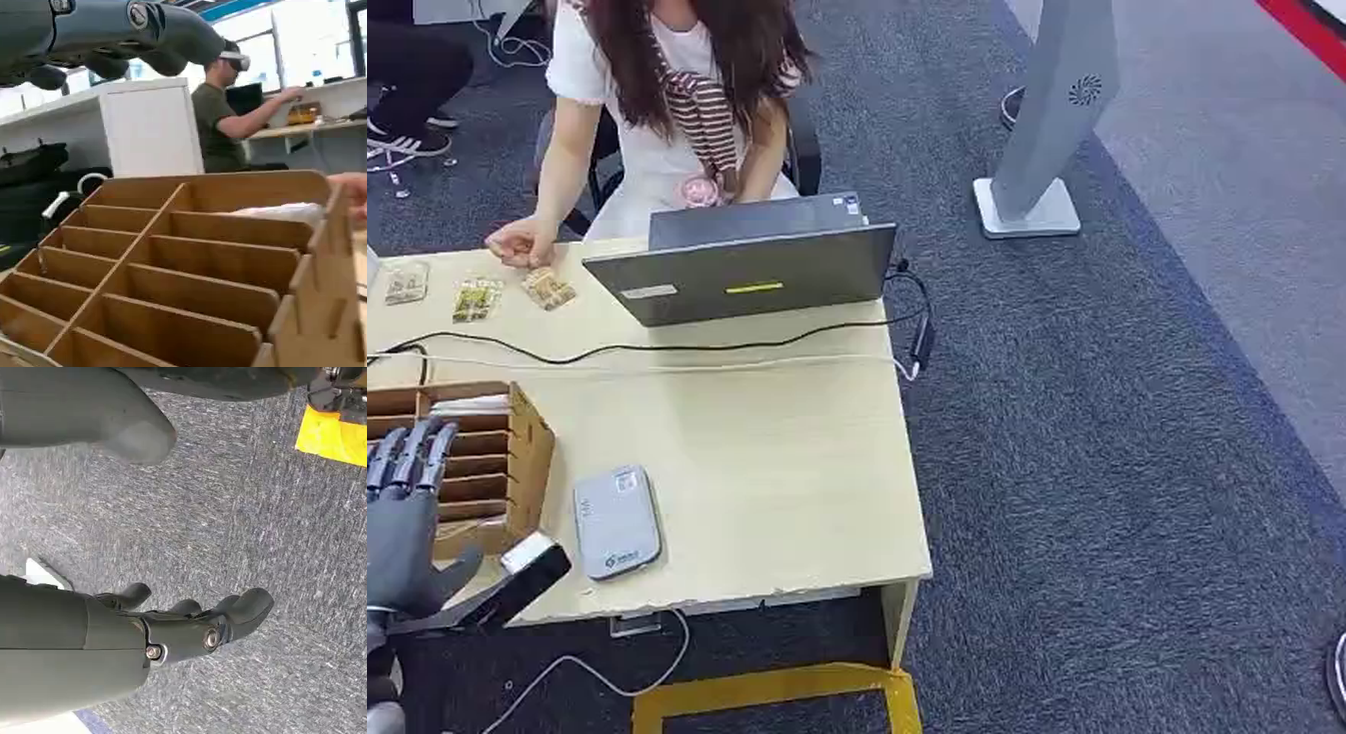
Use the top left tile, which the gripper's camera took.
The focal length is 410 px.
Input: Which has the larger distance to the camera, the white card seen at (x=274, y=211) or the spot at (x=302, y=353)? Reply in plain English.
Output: Of the two, the white card seen at (x=274, y=211) and the spot at (x=302, y=353), the farther is the white card seen at (x=274, y=211).
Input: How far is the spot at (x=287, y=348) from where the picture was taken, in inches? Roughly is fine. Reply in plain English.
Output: The range from the camera to the spot at (x=287, y=348) is 7 inches.
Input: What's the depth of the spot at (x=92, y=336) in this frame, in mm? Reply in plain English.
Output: From where the picture was taken, the spot at (x=92, y=336) is about 195 millimetres away.
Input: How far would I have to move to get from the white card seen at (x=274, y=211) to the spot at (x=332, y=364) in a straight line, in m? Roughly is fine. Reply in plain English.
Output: The distance of the white card seen at (x=274, y=211) from the spot at (x=332, y=364) is about 0.08 metres.
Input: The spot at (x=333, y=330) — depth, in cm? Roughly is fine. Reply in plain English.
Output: The spot at (x=333, y=330) sits 21 centimetres from the camera.
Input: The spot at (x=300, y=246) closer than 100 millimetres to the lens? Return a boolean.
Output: false
